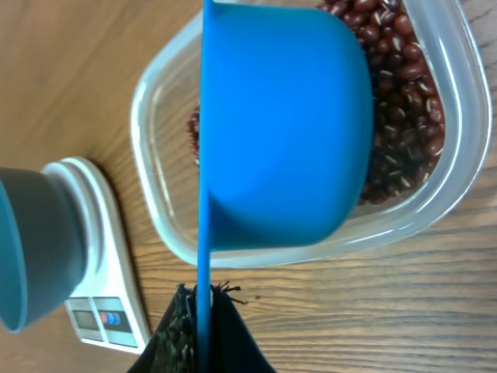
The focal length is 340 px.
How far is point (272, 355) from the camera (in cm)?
24.0
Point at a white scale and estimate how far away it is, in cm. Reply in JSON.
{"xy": [104, 304], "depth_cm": 36.3}
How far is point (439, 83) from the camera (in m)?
0.11
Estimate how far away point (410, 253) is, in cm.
17.0
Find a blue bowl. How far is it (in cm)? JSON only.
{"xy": [30, 247], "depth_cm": 28.0}
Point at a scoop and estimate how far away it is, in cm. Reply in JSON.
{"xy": [286, 94], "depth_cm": 8.8}
